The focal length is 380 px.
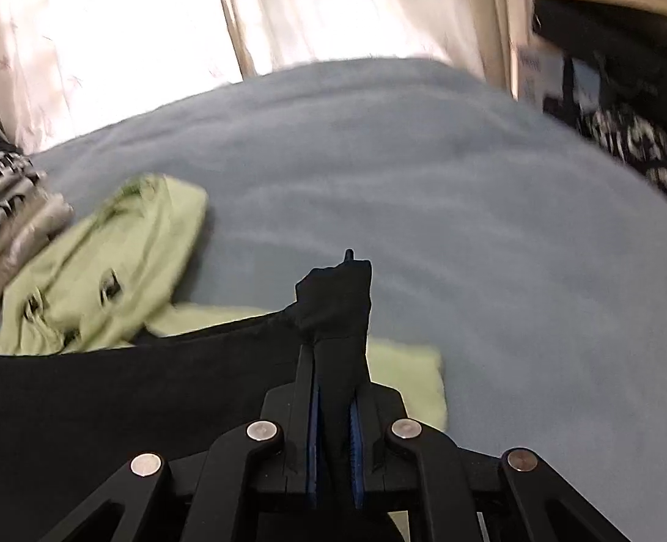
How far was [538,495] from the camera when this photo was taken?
0.056 metres

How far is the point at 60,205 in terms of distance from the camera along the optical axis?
0.512 metres

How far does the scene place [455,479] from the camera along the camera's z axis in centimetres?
6.4

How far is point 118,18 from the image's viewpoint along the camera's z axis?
1.038 metres

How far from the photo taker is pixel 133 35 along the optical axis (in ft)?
3.606

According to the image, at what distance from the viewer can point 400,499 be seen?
0.222 ft

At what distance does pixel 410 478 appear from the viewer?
7.0 centimetres

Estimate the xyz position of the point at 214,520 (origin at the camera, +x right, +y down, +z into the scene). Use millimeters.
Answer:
(-20, 44, 53)

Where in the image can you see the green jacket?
[110, 274]

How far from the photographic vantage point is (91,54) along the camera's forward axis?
1102mm

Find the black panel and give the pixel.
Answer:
[68, 408]
